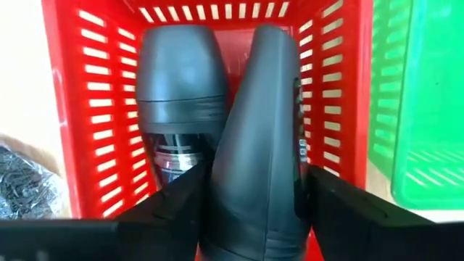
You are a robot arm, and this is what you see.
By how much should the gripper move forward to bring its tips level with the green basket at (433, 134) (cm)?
3.8 cm
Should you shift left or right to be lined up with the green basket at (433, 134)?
right
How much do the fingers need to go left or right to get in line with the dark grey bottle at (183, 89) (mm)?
left: 30 mm
